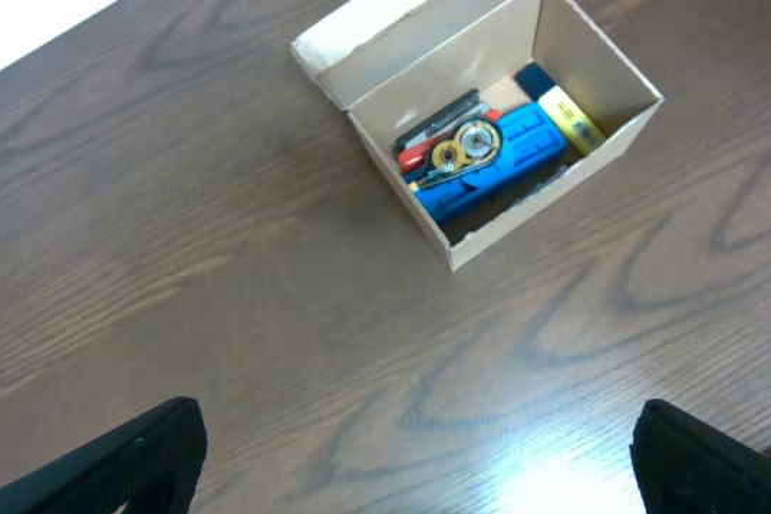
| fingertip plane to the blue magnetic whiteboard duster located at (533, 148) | 34.3 cm |
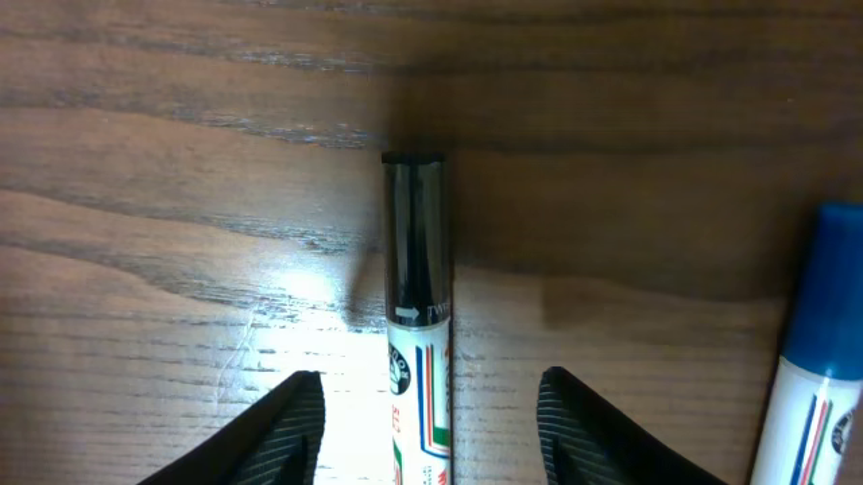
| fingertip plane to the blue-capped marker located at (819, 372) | 0.7 cm |
